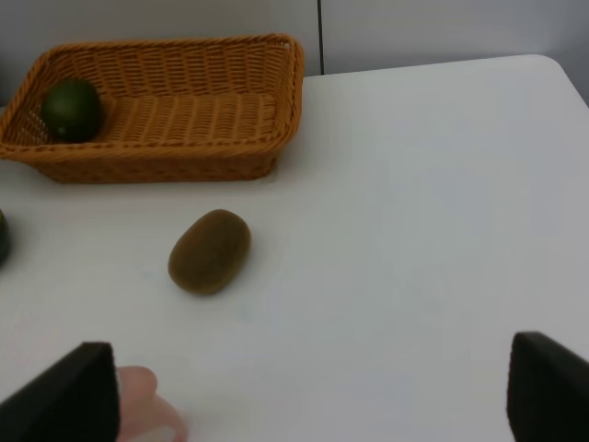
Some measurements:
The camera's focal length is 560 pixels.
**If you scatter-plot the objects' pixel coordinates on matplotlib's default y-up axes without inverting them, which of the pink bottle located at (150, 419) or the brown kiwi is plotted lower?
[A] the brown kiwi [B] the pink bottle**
A

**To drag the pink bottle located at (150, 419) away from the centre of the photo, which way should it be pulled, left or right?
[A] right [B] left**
B

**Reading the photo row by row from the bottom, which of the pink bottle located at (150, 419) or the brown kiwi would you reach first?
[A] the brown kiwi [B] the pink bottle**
B

